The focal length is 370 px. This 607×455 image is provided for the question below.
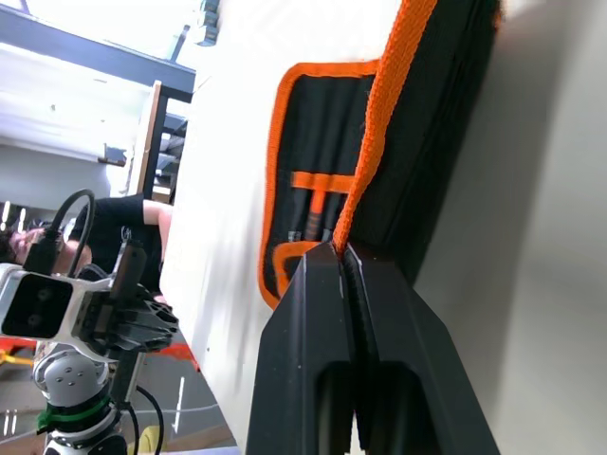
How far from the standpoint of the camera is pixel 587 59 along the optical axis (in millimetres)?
116

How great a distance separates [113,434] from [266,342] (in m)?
0.413

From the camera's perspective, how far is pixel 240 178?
40.0 cm

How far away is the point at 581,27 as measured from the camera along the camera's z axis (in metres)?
0.118

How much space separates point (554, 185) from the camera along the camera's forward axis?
117 millimetres

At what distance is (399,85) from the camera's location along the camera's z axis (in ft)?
0.313

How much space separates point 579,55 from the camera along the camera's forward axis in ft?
0.386

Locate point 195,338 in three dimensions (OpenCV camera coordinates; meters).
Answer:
(-0.134, 0.144, 0.462)

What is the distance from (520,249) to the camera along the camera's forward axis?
0.398 ft

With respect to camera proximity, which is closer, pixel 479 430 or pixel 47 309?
pixel 479 430

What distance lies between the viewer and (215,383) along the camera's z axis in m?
0.372

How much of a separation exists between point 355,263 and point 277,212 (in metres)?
0.156

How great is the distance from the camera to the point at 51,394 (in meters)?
0.348

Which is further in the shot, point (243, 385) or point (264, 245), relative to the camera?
point (243, 385)

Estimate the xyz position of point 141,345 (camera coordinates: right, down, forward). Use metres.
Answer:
(-0.117, 0.088, 0.267)

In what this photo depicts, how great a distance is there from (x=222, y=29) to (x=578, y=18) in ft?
1.941

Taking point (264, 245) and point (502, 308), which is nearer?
point (502, 308)

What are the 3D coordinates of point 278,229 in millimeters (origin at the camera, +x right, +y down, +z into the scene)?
(-16, 4, 229)

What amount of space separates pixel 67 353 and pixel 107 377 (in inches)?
1.81

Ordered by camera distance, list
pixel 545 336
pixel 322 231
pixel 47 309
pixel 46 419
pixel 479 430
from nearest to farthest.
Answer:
pixel 479 430, pixel 545 336, pixel 322 231, pixel 47 309, pixel 46 419

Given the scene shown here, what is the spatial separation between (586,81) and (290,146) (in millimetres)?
147

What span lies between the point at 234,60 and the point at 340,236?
1.562ft

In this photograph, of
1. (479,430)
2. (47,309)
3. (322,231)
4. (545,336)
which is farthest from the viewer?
(47,309)
